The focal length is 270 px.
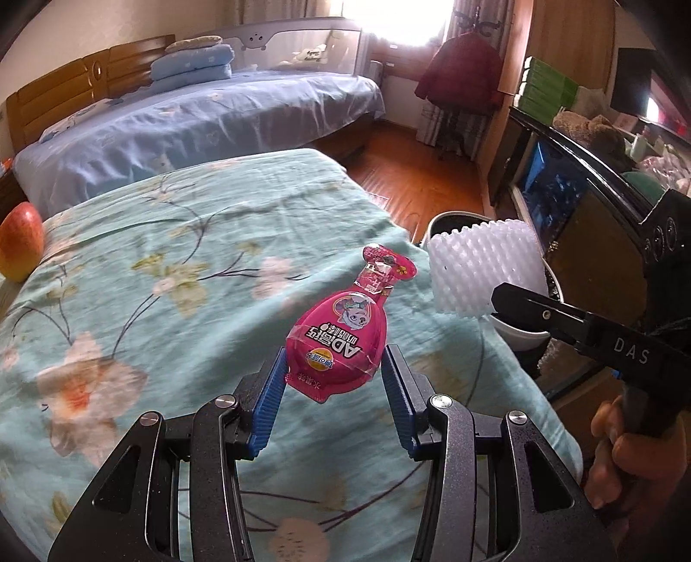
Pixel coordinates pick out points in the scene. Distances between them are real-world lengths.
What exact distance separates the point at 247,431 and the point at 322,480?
0.221 feet

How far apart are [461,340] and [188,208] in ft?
0.901

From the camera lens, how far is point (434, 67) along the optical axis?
142.4 centimetres

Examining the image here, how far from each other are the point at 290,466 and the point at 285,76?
63.24 inches

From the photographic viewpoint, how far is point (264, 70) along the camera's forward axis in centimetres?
153.0

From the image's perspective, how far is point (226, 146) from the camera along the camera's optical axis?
52.6 centimetres

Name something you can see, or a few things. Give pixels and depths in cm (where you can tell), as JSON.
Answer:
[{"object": "dark cabinet", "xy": [583, 216]}, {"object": "teal floral bed cover", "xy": [173, 281], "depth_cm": 17.9}, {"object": "foam net", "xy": [480, 268]}, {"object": "pink drink pouch", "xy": [346, 333], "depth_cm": 11.8}, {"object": "bin", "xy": [514, 333], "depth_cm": 19.7}]

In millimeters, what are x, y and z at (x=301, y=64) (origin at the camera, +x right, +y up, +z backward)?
(-220, 1552, -1408)

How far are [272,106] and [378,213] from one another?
1.958ft

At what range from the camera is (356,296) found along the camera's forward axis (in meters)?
0.133

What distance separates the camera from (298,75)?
1.132 m

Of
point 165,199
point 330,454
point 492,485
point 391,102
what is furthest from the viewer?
point 391,102

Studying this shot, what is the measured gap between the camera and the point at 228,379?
0.136 metres

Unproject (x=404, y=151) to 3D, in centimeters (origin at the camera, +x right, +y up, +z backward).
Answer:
(54.2, 100.0, -178.2)

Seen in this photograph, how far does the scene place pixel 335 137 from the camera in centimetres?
109.7

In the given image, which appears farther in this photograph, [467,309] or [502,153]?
[502,153]

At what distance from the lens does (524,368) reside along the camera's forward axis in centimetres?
21.8

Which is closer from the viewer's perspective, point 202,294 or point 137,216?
point 202,294
